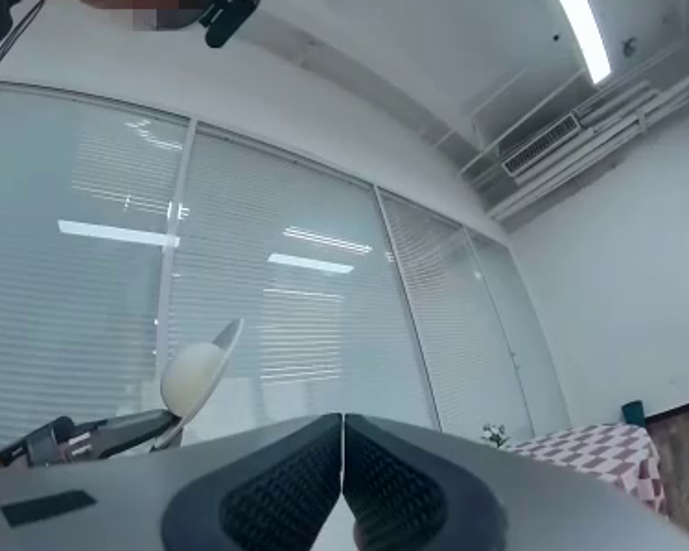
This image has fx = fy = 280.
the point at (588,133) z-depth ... 2.1m.
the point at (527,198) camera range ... 2.8m.
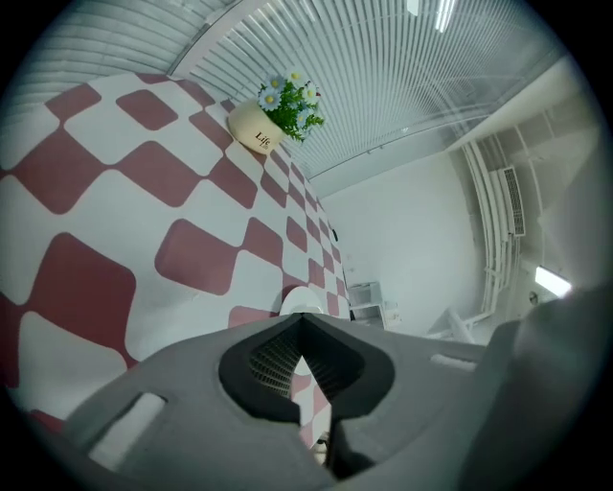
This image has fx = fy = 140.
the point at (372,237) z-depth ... 2.3m.
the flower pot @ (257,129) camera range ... 0.2m.
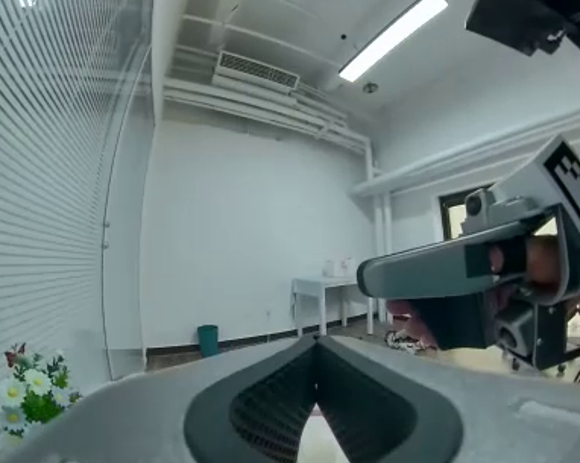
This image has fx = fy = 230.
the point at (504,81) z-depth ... 1.7m.
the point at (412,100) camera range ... 2.9m.
